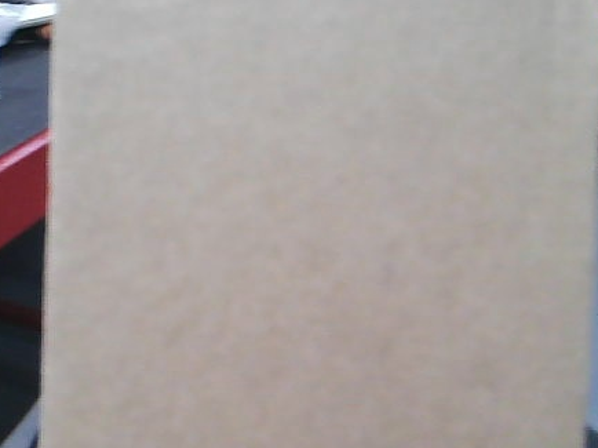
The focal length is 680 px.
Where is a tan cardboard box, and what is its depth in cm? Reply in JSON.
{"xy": [318, 262], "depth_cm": 6.8}
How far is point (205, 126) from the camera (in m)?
0.068
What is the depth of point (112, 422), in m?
0.068
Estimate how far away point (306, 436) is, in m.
0.068
